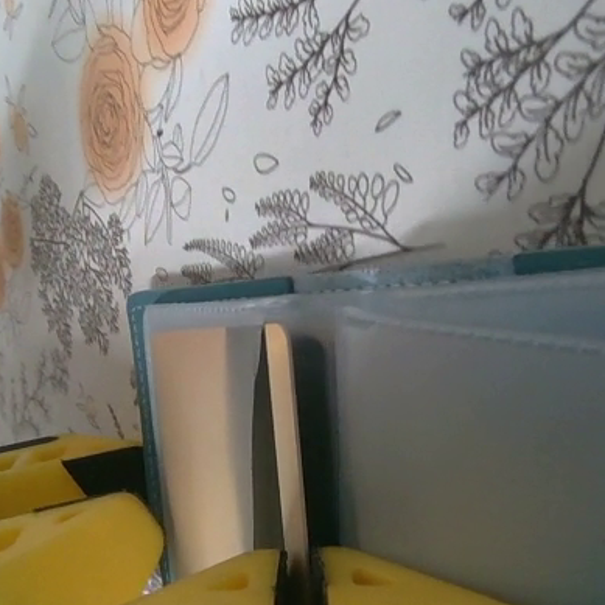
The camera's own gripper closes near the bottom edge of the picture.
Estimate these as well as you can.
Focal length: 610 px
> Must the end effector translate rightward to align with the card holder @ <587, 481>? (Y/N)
Y
